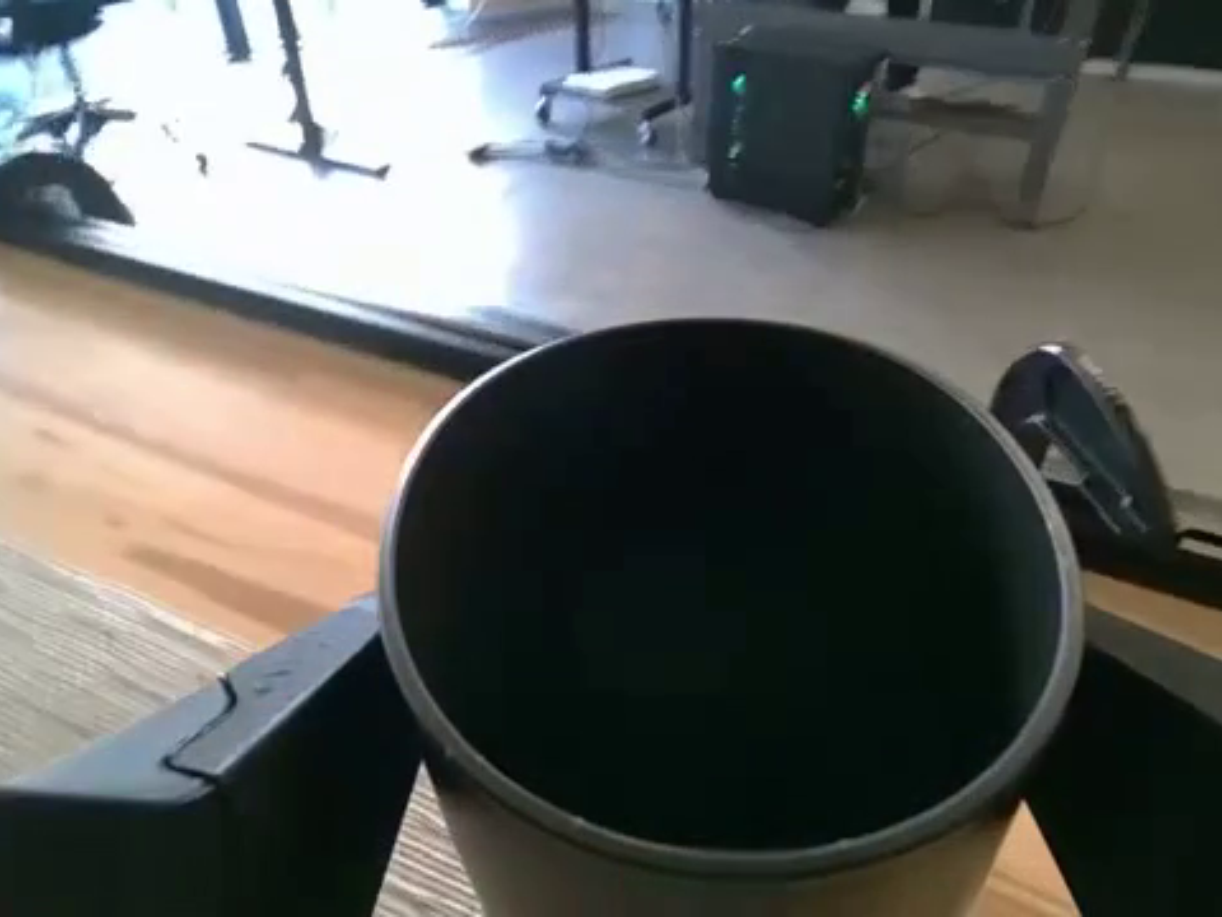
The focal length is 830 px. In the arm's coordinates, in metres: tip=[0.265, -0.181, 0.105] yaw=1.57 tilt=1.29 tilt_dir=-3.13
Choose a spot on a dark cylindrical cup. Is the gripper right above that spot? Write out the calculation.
Dark cylindrical cup: pixel (726, 597)
Spot straight below the gripper: (710, 815)
Error right in the picture ≈ 0.003 m
Error up in the picture ≈ 0.017 m
Picture right, in the arm's axes = (cos(yaw), sin(yaw)) = (cos(1.57), sin(1.57)) = (0.001, 1.000)
Picture up, in the arm's axes = (-sin(yaw), cos(yaw)) = (-1.000, 0.001)
Move = error right × picture right + error up × picture up = 0.003 × (0.001, 1.000) + 0.017 × (-1.000, 0.001) = (-0.017, 0.003) m
Goal = tip + move = (0.265, -0.181) + (-0.017, 0.003) = (0.248, -0.178) m
Length of the move = √((-0.017)² + 0.003²) = 0.017 m
Lined up (within 0.02 m)? 0.017 < 0.02, so yes
